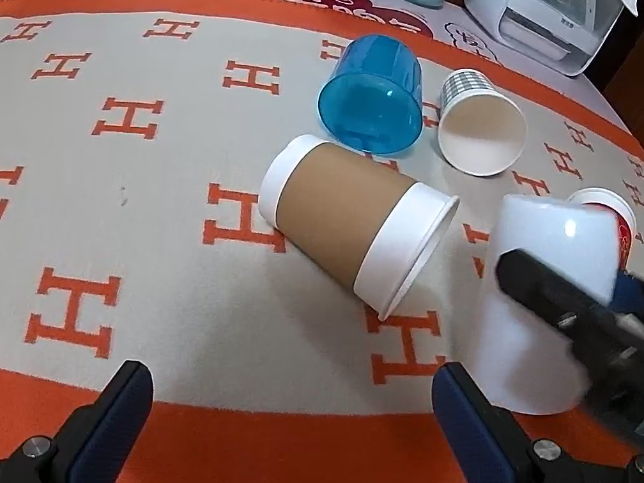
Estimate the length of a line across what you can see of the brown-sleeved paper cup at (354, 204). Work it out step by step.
Real size ≈ 5.5 cm
Opposite edges: (315, 262), (381, 164)
Size in pixels = √((381 - 315)² + (262 - 164)²) = 118 px
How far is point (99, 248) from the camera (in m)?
0.191
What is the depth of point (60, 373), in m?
0.154
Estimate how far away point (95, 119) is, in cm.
24.1
